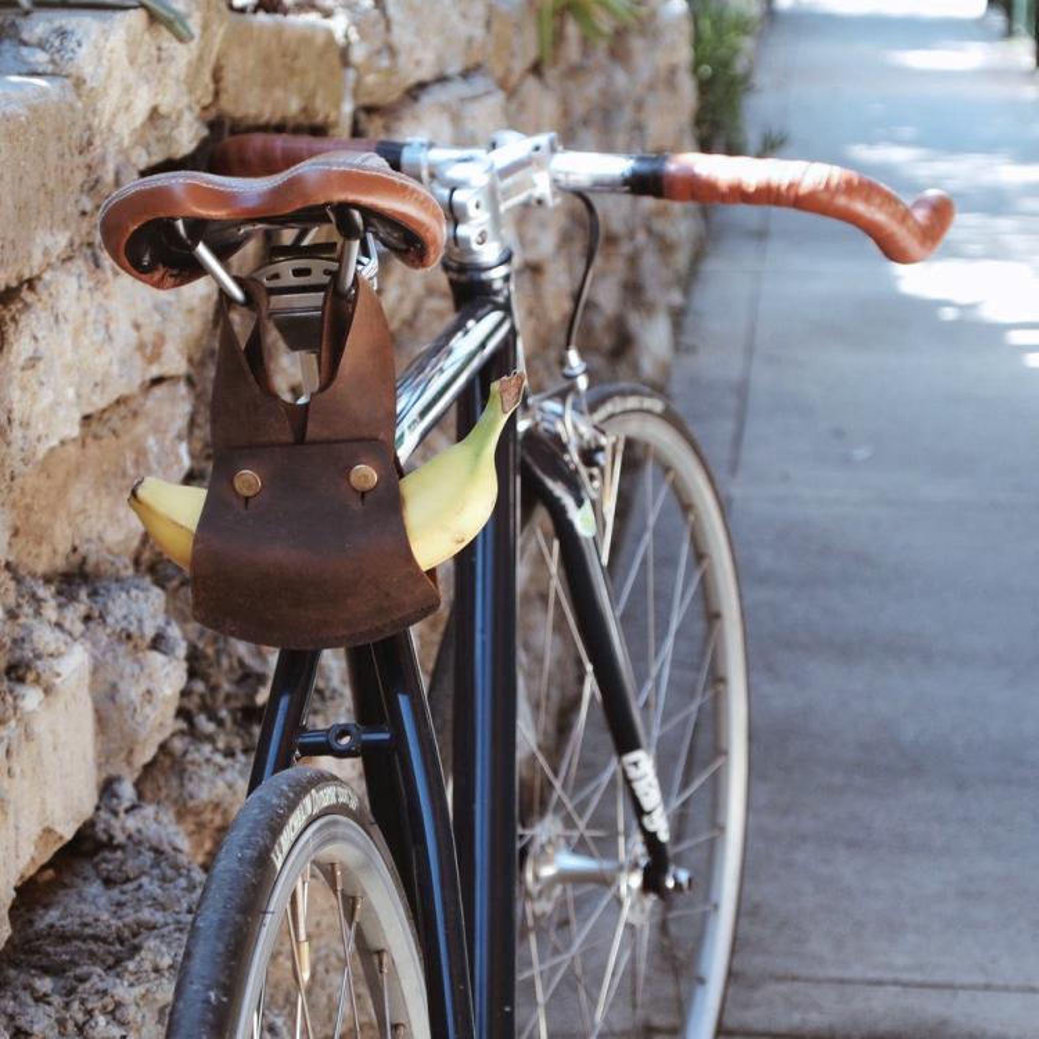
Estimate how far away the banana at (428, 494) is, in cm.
177.9
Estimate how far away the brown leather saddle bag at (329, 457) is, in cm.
176.4
